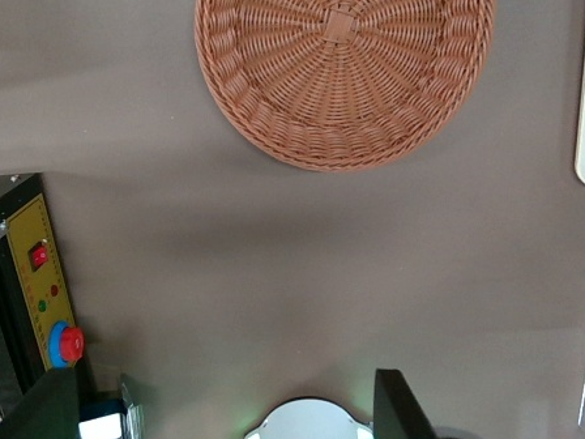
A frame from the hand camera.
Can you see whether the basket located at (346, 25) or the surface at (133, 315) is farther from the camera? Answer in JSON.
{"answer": "surface at (133, 315)"}

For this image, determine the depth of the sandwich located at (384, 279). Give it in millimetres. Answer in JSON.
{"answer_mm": null}

